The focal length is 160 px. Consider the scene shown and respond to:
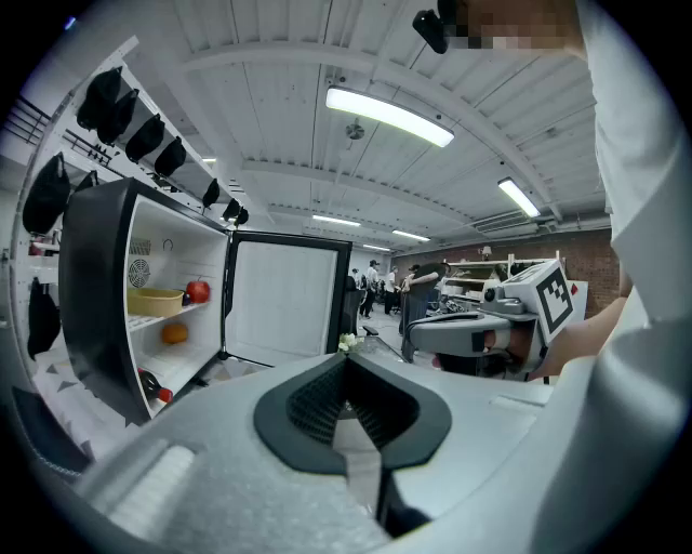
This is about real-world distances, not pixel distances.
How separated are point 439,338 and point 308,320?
1.357ft

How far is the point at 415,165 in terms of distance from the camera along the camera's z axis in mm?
2137

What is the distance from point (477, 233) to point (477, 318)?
16.884 feet

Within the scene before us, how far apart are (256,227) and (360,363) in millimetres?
5105

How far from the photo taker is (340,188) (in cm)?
317.7

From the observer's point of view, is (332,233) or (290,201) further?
(332,233)

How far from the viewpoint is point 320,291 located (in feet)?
1.63

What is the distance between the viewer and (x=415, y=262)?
450.6cm

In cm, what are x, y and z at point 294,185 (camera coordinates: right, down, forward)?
(-107.0, -190.8, 316.5)

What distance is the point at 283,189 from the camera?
3.36m

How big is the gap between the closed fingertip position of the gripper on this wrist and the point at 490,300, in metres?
0.18

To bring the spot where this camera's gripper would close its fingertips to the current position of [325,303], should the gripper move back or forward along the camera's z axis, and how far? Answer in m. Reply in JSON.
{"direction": "forward", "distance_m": 0.382}

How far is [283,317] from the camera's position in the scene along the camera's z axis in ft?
1.62

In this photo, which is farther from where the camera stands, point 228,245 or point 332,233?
point 332,233

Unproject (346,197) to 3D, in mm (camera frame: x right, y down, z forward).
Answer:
(43, -1773, 3544)

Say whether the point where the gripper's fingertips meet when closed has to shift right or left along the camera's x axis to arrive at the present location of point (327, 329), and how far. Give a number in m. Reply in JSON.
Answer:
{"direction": "left", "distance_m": 0.062}

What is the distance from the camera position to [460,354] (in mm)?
130

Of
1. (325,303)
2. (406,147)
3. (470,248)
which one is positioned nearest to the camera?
(325,303)

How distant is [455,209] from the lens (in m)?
3.24

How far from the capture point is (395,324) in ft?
12.45

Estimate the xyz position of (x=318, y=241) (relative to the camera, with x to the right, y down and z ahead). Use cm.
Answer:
(-8.1, -10.1, 49.4)

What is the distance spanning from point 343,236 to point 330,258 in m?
4.24

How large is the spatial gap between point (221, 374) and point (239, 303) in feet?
0.85

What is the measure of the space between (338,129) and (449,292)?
4525 mm

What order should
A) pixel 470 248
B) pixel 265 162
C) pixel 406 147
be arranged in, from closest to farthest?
pixel 406 147 < pixel 265 162 < pixel 470 248

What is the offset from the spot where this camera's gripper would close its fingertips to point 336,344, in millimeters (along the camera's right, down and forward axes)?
(-33, 167, 377)

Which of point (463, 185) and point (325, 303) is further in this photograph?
point (463, 185)
